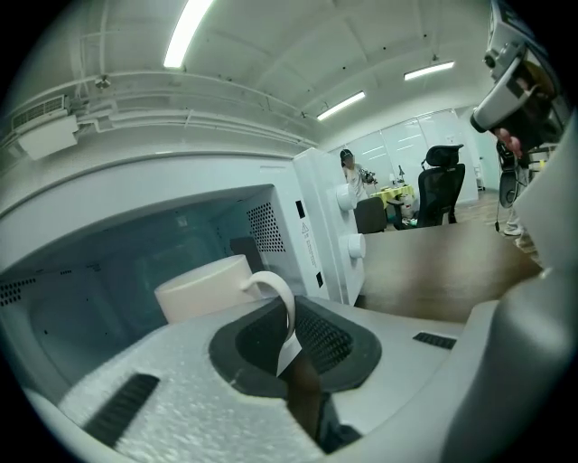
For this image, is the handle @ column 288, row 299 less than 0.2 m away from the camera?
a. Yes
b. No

a

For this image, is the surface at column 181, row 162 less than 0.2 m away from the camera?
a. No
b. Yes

b

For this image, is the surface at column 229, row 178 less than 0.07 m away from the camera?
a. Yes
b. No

b

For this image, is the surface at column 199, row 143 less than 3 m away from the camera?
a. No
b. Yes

b

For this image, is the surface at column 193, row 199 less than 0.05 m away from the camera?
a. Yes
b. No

b

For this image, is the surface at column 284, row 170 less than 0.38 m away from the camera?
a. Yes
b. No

a

